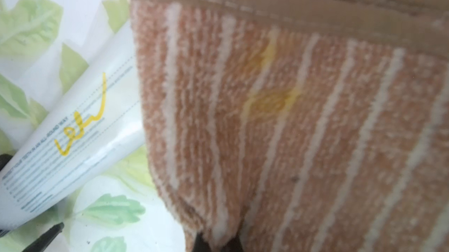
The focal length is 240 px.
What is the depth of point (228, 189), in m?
0.083
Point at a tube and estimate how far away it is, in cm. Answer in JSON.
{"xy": [89, 132], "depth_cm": 12.3}
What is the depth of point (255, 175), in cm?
9.2
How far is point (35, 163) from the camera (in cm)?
13.4
